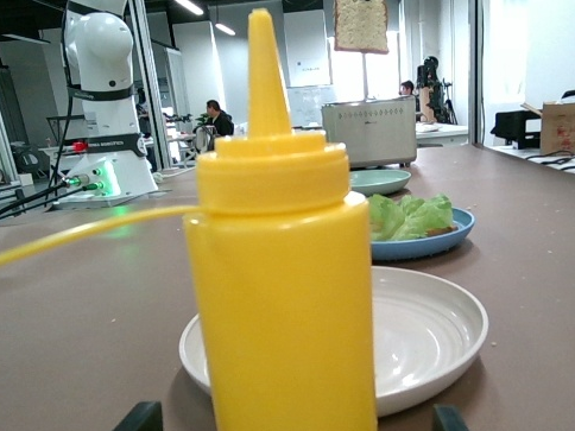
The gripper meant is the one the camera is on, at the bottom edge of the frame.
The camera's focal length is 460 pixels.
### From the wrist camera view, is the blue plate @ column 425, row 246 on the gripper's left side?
No

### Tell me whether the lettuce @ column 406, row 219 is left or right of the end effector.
Confirmed: right.

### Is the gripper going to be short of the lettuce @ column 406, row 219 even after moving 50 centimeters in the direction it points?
No

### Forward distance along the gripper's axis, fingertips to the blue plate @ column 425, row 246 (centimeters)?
About 30.7 centimeters along the axis.

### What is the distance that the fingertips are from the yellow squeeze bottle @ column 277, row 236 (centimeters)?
My estimate: 9.1 centimeters.

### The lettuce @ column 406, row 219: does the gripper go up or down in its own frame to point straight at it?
The gripper should go up.

